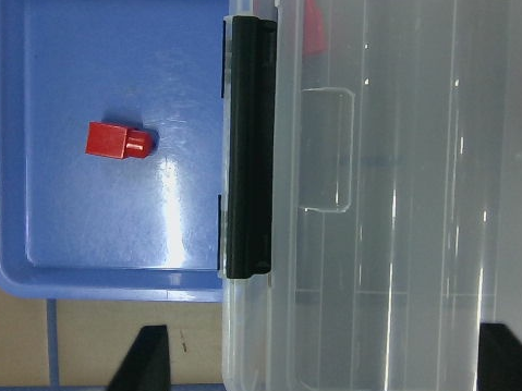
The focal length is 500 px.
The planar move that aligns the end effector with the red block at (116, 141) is 0.178 m left and 0.029 m up.
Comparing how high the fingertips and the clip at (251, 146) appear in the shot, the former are lower.
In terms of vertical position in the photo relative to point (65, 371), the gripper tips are further up.
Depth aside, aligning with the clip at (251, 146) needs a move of 0.037 m left and 0.039 m up.
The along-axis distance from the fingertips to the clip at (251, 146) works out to 0.188 m.
